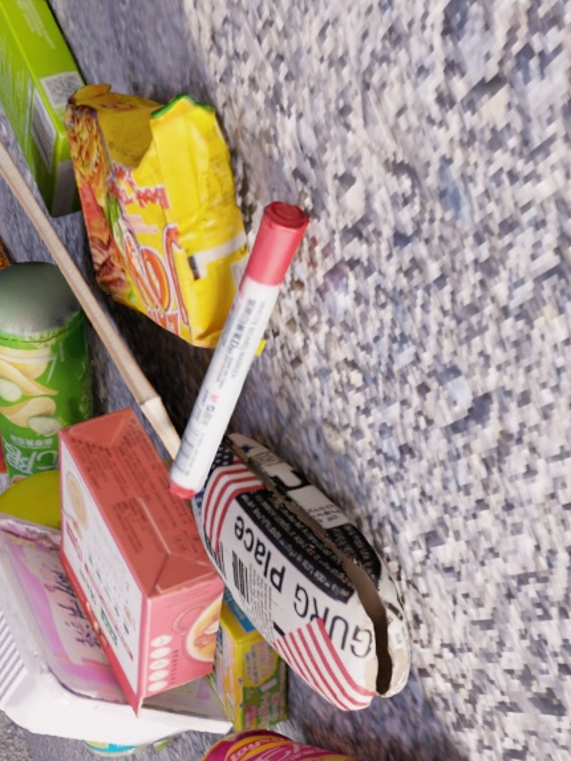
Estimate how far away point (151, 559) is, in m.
0.621
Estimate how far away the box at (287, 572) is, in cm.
50.6
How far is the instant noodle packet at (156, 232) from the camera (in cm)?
51.7
